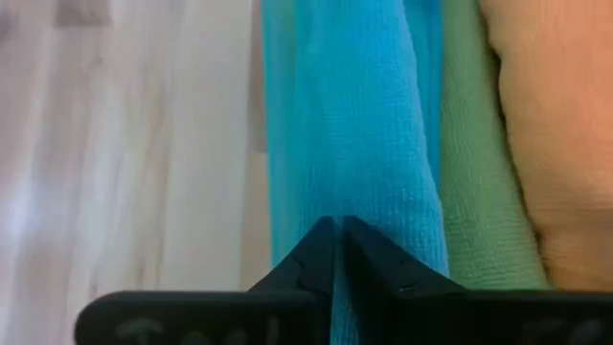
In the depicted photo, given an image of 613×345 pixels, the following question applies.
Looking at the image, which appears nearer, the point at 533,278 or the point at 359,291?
the point at 359,291

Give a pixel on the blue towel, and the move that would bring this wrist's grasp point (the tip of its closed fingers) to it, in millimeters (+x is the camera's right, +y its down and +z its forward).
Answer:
(354, 144), offset (8, -30, 8)

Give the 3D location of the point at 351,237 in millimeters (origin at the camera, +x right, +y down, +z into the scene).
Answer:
(13, 18, 90)

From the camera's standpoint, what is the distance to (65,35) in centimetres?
20.5

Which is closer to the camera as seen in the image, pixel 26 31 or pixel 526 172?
pixel 526 172

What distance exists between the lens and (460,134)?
0.133 m

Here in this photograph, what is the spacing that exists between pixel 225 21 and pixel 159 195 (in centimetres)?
11.2

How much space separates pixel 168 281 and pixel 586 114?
0.199 meters

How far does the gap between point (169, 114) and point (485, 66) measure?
169mm

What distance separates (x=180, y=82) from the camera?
0.188 m

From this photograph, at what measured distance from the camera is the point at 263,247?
16.5 cm

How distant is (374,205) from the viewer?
0.112 metres

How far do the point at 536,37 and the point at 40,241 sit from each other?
0.882ft

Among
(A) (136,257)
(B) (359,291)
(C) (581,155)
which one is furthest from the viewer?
(A) (136,257)

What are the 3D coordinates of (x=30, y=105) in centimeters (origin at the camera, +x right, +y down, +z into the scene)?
(-17.6, -4.3, 19.8)

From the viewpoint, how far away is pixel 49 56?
0.203m

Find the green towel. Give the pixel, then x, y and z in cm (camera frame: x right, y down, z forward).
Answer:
(479, 192), at (7.1, 0.8, 12.8)

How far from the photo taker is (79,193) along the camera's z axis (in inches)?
7.19

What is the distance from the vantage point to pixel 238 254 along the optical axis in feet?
0.545
